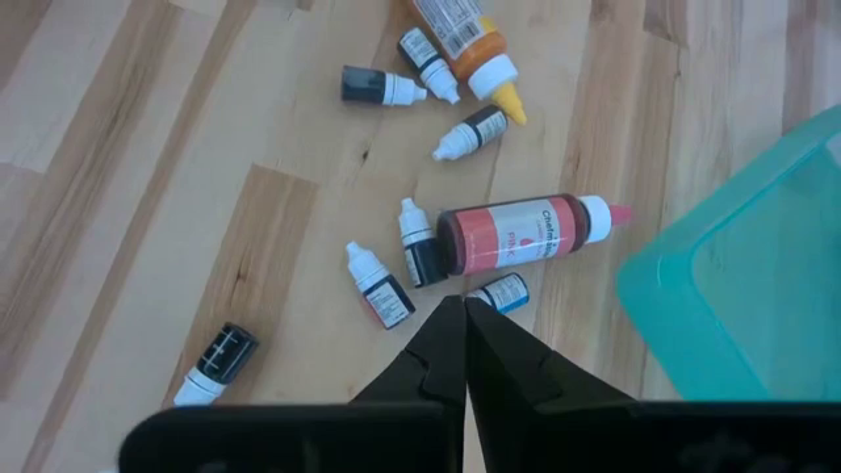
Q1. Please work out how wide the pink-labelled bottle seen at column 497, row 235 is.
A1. ~33mm

